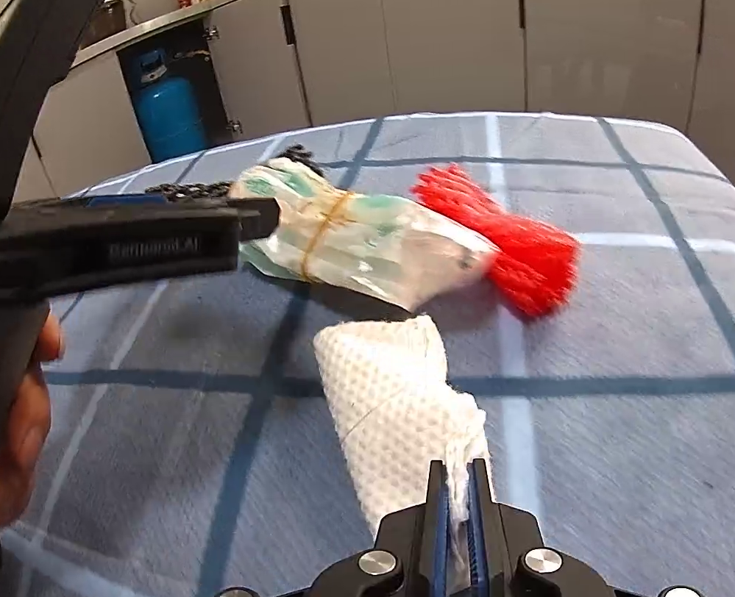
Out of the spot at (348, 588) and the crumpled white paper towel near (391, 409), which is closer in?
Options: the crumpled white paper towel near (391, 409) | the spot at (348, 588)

the spot at (348, 588)

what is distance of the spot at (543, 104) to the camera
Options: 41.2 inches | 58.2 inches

41.2 inches

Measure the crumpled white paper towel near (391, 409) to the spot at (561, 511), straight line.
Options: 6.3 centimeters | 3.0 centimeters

6.3 centimeters

